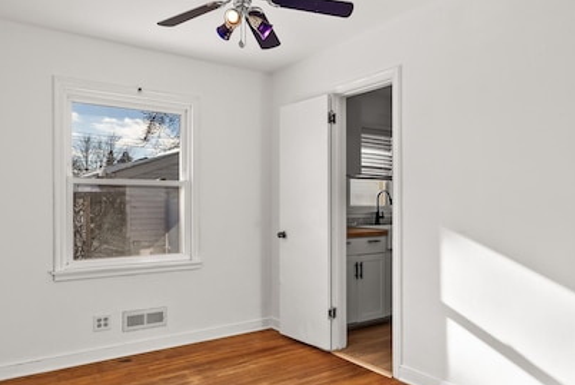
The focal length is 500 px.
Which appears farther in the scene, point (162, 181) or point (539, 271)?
point (162, 181)

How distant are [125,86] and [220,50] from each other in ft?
2.72

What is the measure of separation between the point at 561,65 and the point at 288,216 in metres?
2.46

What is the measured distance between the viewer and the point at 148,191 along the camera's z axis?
4136 millimetres

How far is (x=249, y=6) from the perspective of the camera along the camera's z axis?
2.56 m

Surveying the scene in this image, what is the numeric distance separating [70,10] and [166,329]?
253cm

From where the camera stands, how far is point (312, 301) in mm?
4132

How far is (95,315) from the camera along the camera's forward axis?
3755 mm

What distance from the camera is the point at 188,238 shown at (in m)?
4.28

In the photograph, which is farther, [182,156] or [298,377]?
[182,156]

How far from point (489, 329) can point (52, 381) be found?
2.85 meters

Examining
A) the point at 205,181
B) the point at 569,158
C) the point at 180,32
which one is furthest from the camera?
the point at 205,181

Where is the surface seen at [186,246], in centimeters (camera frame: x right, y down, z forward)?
(-88, 48, 429)

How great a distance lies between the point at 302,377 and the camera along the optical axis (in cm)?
341

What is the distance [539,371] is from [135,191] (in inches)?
122

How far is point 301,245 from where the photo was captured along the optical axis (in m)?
4.26

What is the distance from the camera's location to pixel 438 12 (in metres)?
3.17

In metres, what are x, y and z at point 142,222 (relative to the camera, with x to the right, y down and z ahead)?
(-1.21, 0.25, 4.10)

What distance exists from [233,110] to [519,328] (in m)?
2.94

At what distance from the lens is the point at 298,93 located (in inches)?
174

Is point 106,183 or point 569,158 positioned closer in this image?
point 569,158

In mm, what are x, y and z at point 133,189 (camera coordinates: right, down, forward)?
(-1273, -22, 4063)

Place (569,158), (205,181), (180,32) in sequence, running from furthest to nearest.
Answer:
(205,181)
(180,32)
(569,158)
